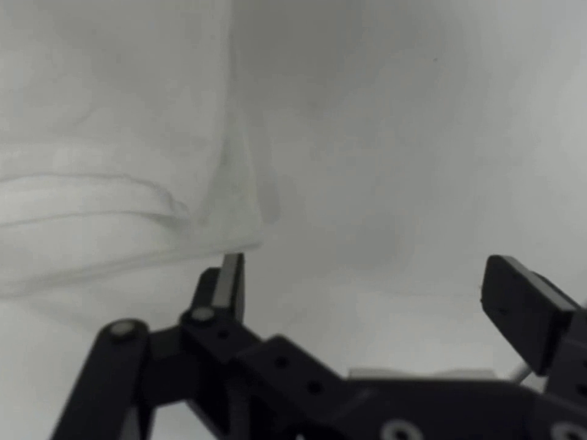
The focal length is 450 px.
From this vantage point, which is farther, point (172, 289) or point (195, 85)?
point (172, 289)

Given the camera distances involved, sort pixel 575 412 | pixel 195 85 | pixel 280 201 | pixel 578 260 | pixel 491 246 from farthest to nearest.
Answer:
1. pixel 578 260
2. pixel 491 246
3. pixel 280 201
4. pixel 195 85
5. pixel 575 412

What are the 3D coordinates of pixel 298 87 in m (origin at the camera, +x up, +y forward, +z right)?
(0.059, 0.199, 0.002)

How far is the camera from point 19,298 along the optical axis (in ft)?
0.678

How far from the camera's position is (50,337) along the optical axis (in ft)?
0.724

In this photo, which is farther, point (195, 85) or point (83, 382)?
point (195, 85)

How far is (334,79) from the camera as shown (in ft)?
0.664

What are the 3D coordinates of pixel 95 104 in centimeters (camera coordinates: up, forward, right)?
(4.6, 17.8, -8.0)

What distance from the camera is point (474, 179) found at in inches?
9.87

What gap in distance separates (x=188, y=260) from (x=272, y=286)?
0.163ft

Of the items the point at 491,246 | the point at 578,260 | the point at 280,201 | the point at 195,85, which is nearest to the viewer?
the point at 195,85

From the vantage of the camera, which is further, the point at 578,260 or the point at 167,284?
the point at 578,260

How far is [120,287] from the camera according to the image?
8.64 inches

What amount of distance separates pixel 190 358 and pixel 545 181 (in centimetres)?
23.9

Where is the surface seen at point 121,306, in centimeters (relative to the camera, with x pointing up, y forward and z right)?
(-4.4, 22.4, -8.7)

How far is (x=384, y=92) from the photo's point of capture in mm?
212

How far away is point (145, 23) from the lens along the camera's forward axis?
6.73 inches

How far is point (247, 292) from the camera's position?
0.242m

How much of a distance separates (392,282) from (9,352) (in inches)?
8.20

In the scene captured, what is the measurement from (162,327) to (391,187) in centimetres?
14.2

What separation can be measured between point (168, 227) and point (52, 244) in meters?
0.051

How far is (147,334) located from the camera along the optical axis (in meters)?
0.105

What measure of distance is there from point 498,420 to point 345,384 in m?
0.030
